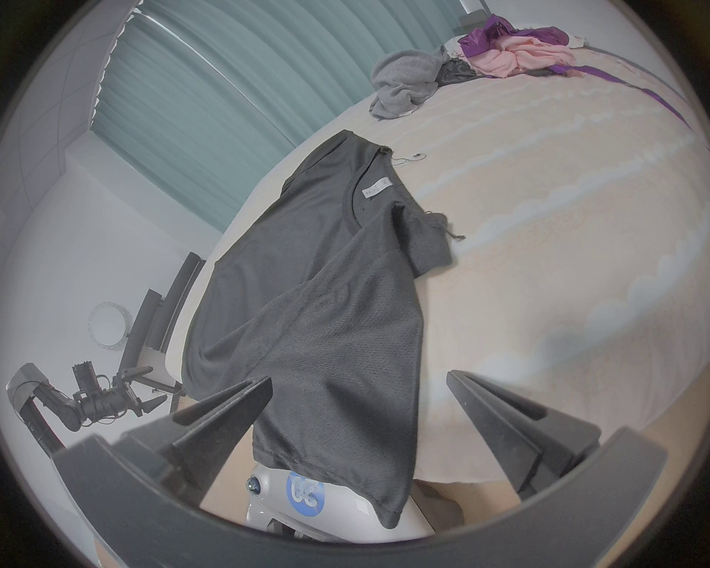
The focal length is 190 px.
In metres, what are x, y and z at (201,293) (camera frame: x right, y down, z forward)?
(-0.545, 0.032, 0.567)

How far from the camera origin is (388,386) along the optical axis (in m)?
0.093

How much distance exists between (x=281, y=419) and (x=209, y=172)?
8.023 feet

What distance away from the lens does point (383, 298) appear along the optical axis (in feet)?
0.360

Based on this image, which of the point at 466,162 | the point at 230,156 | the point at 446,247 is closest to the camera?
the point at 446,247

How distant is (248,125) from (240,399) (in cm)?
199.0

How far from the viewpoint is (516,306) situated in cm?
7.6

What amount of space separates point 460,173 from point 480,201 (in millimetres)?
44

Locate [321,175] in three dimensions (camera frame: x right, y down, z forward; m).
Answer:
(-0.056, -0.185, 0.296)

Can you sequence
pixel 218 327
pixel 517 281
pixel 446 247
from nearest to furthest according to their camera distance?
pixel 517 281 → pixel 446 247 → pixel 218 327

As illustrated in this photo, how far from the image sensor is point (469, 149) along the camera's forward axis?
0.479ft

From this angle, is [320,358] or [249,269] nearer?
[320,358]

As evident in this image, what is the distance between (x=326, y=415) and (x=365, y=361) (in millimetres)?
41

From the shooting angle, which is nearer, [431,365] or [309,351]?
[431,365]

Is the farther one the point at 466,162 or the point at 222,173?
the point at 222,173

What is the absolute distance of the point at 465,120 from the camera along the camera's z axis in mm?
173

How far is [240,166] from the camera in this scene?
1.526 metres

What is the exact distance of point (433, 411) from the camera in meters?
0.077

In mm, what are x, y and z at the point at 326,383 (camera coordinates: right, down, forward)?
(-17, 60, 108)

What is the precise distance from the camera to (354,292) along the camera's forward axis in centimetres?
11.6

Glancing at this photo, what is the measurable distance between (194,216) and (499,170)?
10.135 feet

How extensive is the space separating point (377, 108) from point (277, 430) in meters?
0.540

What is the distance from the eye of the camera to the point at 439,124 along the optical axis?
201mm
